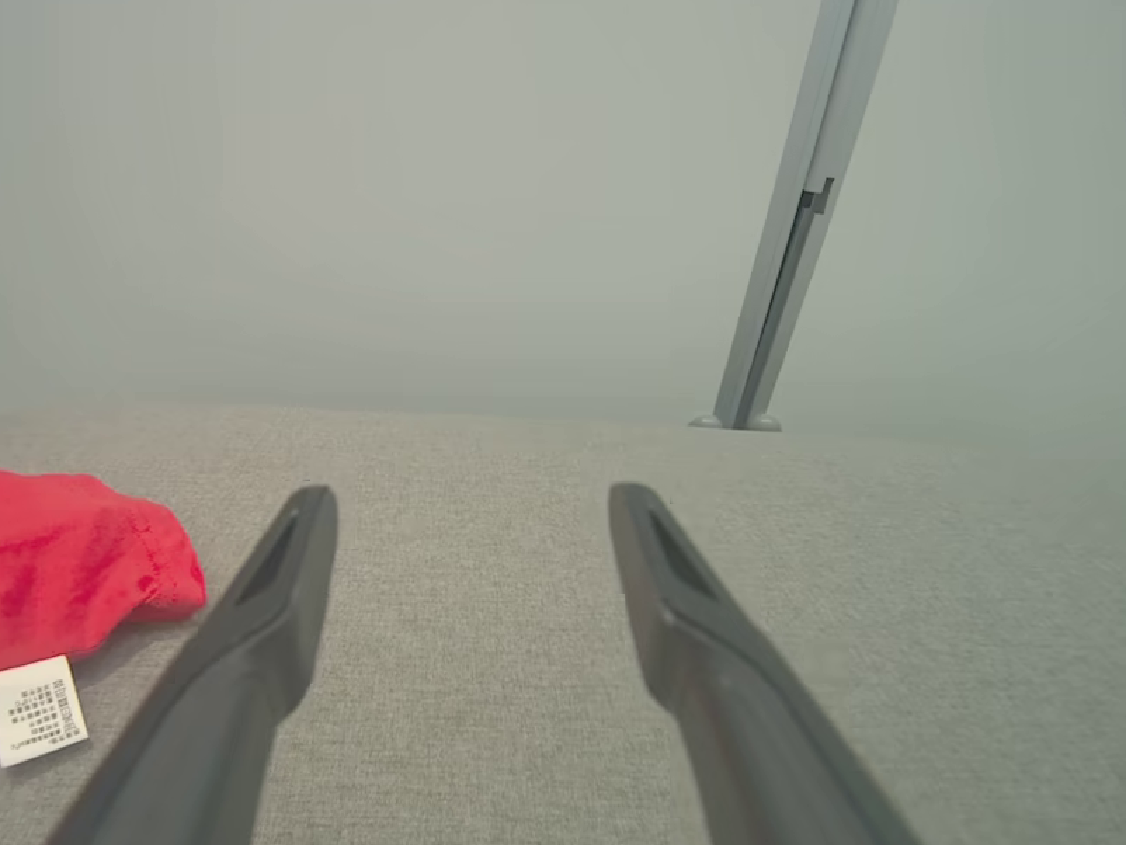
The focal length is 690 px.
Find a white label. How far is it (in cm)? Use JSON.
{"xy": [31, 694], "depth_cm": 22.4}
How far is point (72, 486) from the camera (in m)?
0.314
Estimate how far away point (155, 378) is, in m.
0.752
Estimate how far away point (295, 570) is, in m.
0.085
